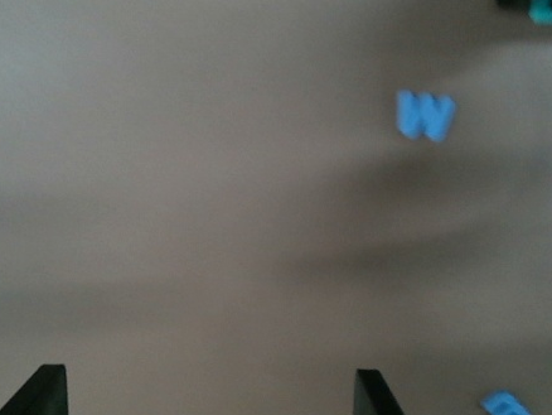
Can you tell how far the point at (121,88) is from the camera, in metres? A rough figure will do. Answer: Around 0.36 metres.
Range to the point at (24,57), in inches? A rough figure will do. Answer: Roughly 14 inches.
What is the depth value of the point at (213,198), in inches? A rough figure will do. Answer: Close to 15 inches.
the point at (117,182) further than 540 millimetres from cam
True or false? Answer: false
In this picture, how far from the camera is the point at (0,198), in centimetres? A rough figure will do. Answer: Roughly 37 centimetres from the viewpoint.
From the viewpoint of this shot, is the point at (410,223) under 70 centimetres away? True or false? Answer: true
